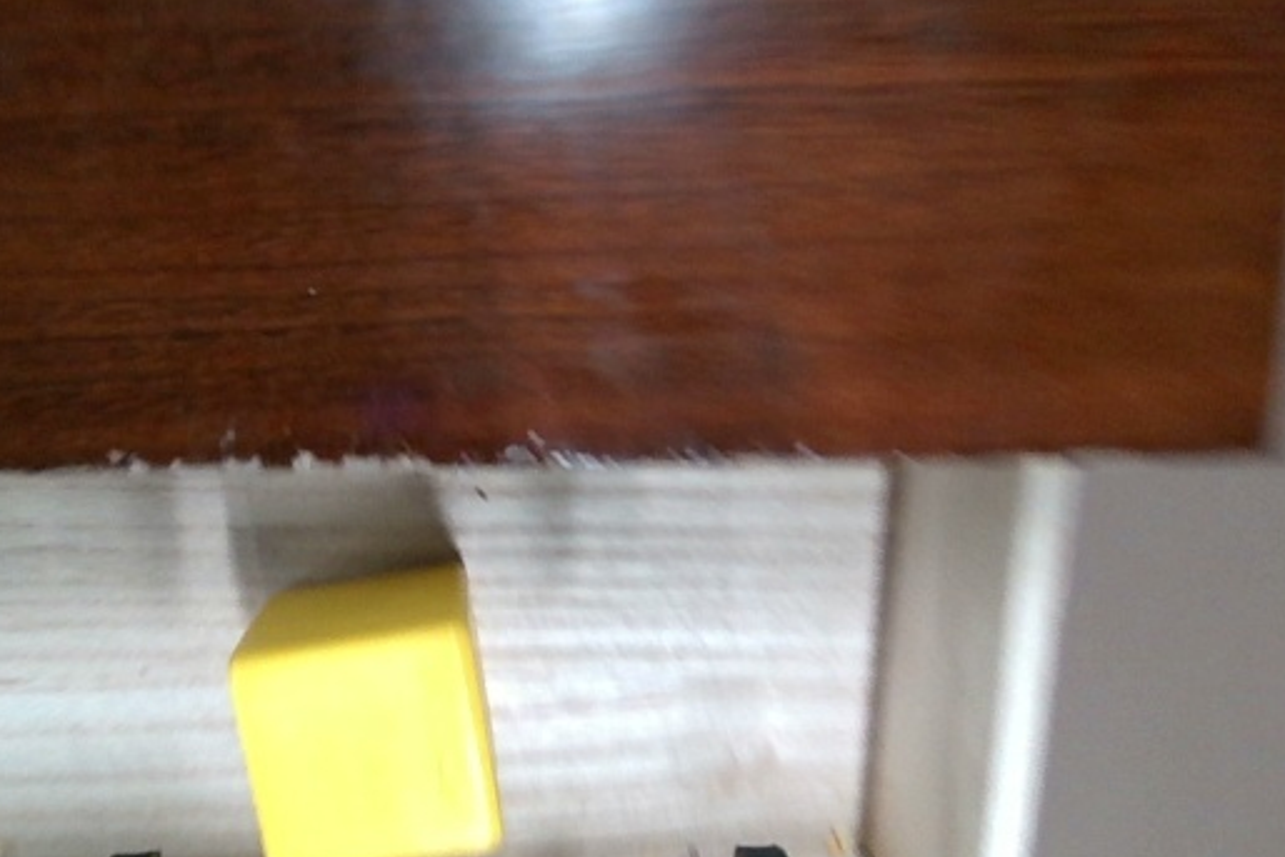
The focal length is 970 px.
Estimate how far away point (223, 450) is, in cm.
15.0
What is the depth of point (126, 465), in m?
0.152
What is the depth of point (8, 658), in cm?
23.2
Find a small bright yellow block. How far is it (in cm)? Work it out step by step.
Pixel: (353, 678)
Edges: (242, 745), (484, 707)
Size in the image = sqrt((484 - 242)^2 + (745 - 707)^2) = 245 px
True size ≈ 4.8 cm
Distance = focal length * true size / size in the image = 970 * 4.8 / 245 = 19.0 cm
